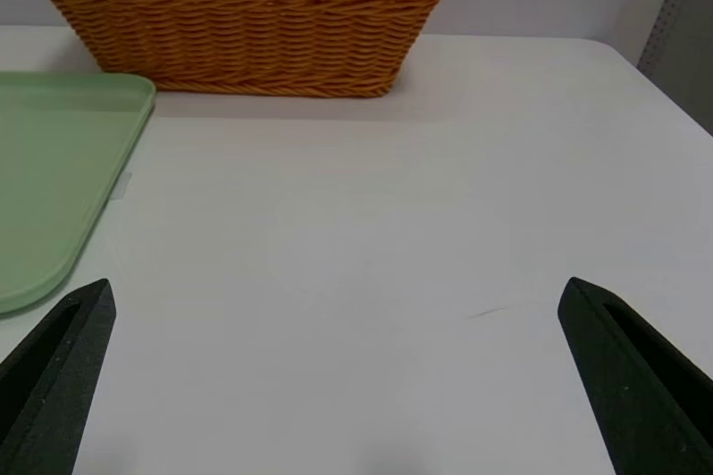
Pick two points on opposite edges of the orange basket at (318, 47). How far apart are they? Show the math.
Real span ≈ 23.9 cm
Edges: (87, 47), (410, 47)
Apparent span = 410 - 87 = 323 px
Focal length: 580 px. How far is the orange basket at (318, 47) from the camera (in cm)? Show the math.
Depth = focal length · real span / apparent span = 580 · 23.9 / 323 = 42.9 cm
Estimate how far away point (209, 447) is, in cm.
21.4
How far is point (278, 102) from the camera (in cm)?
44.2
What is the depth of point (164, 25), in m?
0.406
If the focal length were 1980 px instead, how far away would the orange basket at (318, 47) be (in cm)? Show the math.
Depth = focal length · real span / apparent span = 1980 · 23.9 / 323 = 146.5 cm
